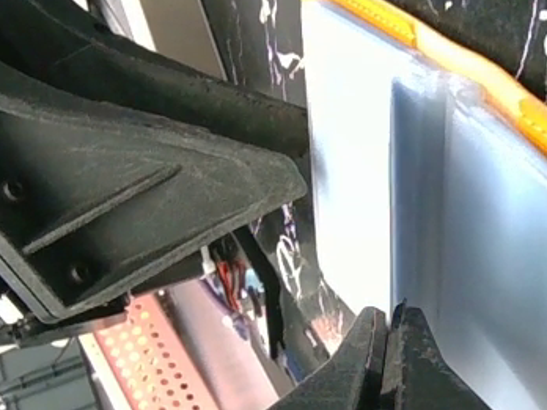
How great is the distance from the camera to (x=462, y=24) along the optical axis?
142mm

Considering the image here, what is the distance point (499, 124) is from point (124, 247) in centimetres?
12.6

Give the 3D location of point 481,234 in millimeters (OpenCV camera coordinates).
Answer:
(43, 6, 136)

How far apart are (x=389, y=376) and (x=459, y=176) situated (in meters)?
0.056

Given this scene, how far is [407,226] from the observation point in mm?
165

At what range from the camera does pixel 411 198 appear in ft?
0.527

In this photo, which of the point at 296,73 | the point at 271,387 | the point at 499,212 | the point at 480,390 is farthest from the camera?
the point at 271,387

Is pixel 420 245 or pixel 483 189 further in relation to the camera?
pixel 420 245

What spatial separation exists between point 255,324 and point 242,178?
24.3cm

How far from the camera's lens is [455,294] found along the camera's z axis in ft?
0.509

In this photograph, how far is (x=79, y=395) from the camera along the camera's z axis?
8.540 feet

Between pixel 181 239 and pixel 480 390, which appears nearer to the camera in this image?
pixel 480 390

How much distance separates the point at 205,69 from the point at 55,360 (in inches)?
98.94

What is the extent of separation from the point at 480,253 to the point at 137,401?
2.267 ft

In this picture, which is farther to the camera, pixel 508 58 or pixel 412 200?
pixel 412 200

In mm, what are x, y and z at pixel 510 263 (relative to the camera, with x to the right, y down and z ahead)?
(46, 11, 127)

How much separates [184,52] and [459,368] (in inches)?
8.46

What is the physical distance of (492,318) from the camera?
138 millimetres

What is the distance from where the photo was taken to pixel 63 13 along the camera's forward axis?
0.813 feet

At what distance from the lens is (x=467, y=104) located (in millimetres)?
133

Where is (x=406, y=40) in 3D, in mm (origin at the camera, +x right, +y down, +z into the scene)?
(31, -38, 158)

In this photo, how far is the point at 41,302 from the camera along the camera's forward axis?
0.683 feet

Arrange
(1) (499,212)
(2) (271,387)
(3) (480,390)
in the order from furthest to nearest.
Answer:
(2) (271,387), (3) (480,390), (1) (499,212)
